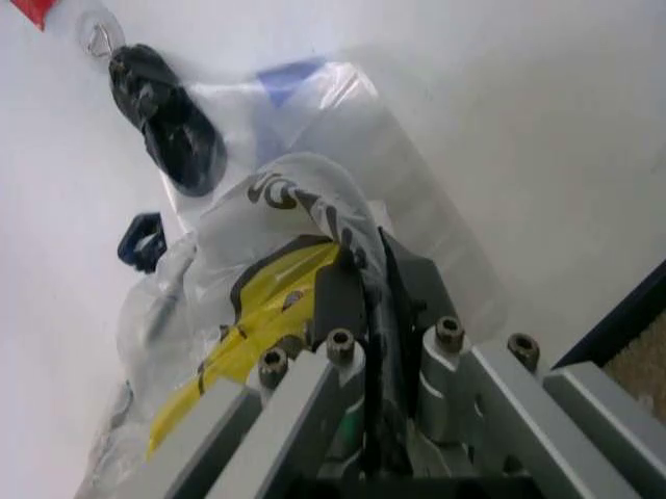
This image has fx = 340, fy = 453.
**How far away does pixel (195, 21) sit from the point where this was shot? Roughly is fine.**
It's roughly 29 cm from the lens.

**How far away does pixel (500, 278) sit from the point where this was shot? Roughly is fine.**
It's roughly 41 cm from the lens.

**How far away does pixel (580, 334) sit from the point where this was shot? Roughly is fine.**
It's roughly 45 cm from the lens.

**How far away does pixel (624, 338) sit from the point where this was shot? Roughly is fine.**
It's roughly 45 cm from the lens.

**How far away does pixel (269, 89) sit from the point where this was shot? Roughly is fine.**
It's roughly 29 cm from the lens.

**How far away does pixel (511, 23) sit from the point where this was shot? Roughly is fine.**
It's roughly 31 cm from the lens.

